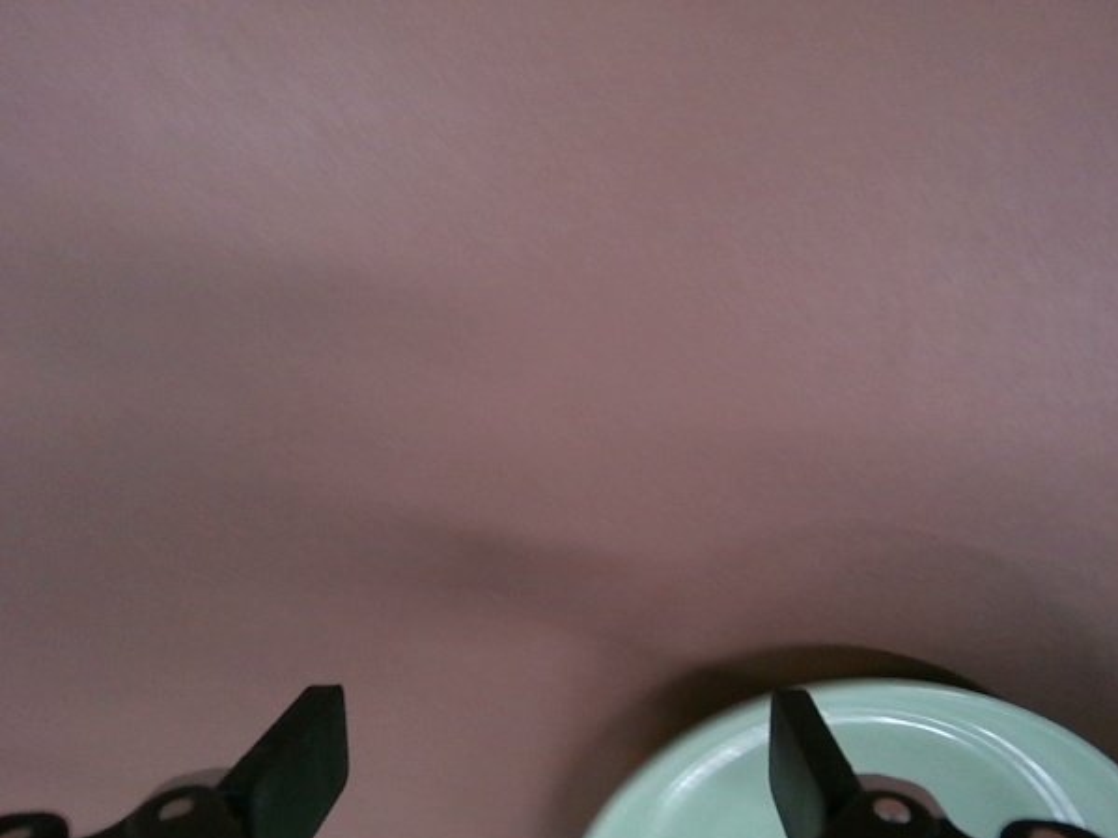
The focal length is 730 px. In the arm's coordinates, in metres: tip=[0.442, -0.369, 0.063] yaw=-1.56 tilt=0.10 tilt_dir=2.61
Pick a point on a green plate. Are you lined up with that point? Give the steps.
Green plate: pixel (691, 829)
Going straight down, the gripper lands at: (583, 607)
Gap right in the image ≈ 0.036 m
Gap up in the image ≈ -0.078 m
Image right, in the arm's axes = (cos(yaw), sin(yaw)) = (cos(-1.56), sin(-1.56)) = (0.011, -1.000)
Image up, in the arm's axes = (-sin(yaw), cos(yaw)) = (1.000, 0.011)
Move = gap right · image right + gap up · image up = 0.036 · (0.011, -1.000) + (-0.078) · (1.000, 0.011) = (-0.078, -0.037) m
Target = tip + move = (0.442, -0.369) + (-0.078, -0.037) = (0.364, -0.406) m
Distance to move = √((-0.078)² + (-0.037)²) = 0.086 m
Lined up (within 0.02 m)? 0.086 ≥ 0.02, so no
